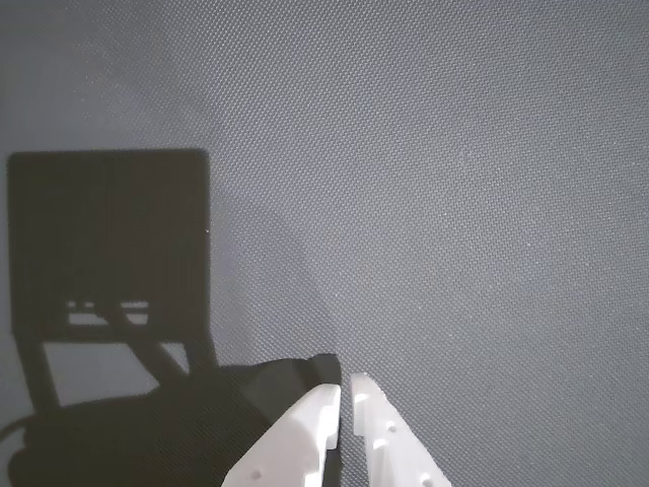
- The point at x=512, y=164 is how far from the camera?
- Around 12.8 cm.
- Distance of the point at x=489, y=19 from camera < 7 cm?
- no
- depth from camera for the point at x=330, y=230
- Somewhere near 12.9 cm.
